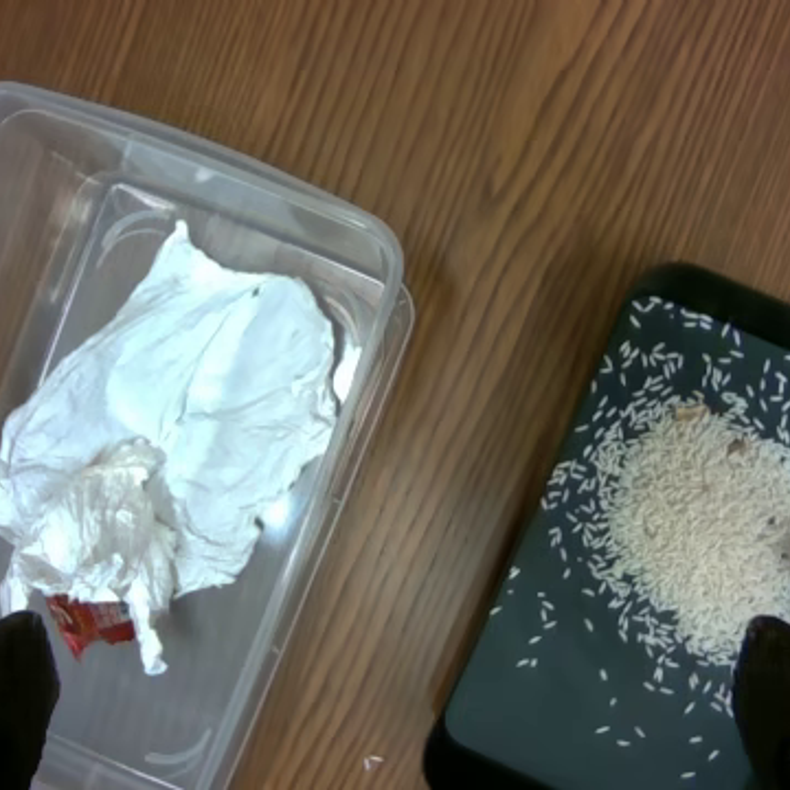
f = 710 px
Tell me the distance from the camera to the black tray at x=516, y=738. Answer: Maybe 14.3 in.
How far do the fingertips need to slide left or right to match up with the black tray? Answer: Should be 2.5 in right.
Up or down in my own frame, to aim at the black tray? Answer: Head down to aim at the black tray.
